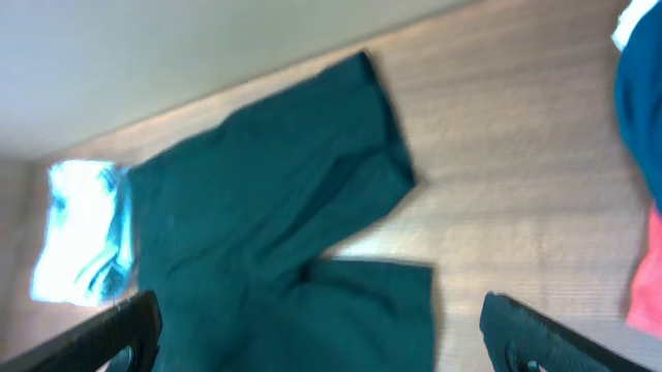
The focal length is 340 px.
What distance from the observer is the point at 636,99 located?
32.5 centimetres

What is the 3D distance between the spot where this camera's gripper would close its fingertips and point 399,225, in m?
0.34

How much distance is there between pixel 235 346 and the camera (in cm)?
49.1

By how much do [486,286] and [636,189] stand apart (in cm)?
17.3

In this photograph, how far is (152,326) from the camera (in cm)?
8.9

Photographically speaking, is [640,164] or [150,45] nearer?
[640,164]

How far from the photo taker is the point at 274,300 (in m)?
0.48

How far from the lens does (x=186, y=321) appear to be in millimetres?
539

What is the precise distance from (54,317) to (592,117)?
3.276ft

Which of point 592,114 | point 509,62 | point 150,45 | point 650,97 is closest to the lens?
point 650,97

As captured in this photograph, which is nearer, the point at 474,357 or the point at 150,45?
the point at 474,357

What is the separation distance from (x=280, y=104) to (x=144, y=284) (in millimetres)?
404

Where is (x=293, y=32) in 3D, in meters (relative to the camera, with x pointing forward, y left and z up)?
(0.466, 0.048, 0.213)

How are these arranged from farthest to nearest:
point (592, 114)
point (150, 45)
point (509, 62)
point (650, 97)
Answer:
1. point (150, 45)
2. point (509, 62)
3. point (592, 114)
4. point (650, 97)

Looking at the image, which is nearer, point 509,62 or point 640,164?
point 640,164

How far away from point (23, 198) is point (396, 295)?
0.99 meters

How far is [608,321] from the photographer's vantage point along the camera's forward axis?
316 millimetres

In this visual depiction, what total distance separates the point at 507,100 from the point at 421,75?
11.2cm

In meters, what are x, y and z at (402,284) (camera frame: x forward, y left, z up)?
(0.405, -0.091, -0.121)

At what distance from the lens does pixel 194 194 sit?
23.18 inches

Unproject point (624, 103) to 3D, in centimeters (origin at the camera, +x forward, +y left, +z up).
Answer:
(33.2, -29.7, 8.1)

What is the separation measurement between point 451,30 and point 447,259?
0.976ft

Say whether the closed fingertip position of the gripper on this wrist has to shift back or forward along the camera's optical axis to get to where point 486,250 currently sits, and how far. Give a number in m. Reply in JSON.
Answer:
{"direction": "forward", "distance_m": 0.279}

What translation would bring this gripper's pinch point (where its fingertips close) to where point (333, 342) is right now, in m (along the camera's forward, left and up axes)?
(0.333, -0.008, -0.167)

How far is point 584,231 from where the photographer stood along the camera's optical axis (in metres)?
0.34

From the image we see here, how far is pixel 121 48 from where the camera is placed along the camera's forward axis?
1.529ft

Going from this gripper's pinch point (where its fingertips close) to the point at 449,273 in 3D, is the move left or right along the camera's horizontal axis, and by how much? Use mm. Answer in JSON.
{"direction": "right", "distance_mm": 141}
